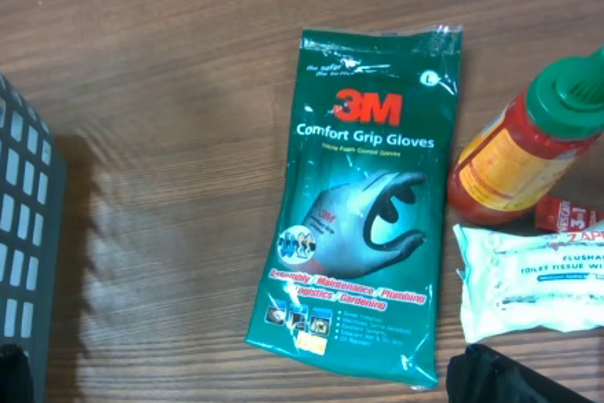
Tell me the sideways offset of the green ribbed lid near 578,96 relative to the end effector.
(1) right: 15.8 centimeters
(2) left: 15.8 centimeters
1
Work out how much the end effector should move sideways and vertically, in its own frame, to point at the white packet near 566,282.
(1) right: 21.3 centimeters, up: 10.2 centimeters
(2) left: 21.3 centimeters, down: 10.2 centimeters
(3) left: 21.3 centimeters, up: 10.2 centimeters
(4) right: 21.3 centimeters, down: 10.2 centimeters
4
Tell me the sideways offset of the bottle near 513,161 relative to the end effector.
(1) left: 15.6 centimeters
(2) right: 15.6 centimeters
2
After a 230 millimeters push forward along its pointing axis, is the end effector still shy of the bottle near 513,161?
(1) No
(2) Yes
1
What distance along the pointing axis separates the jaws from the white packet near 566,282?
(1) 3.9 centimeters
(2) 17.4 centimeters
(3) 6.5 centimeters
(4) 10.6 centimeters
2
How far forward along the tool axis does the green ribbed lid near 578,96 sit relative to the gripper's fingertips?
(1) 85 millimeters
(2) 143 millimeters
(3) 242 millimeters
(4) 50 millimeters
2
